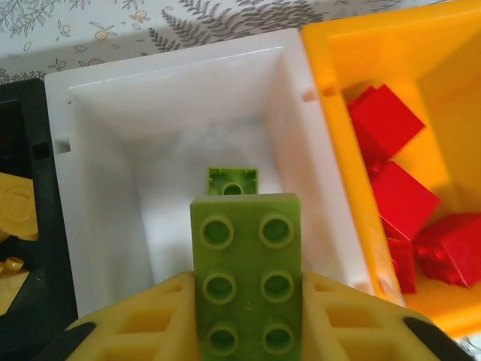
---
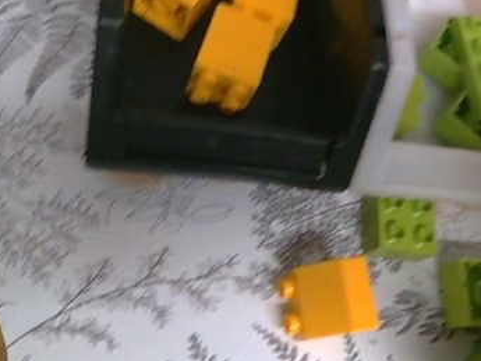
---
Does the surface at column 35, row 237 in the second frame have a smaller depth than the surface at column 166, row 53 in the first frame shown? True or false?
false
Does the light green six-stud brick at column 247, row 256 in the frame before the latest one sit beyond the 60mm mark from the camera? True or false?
true
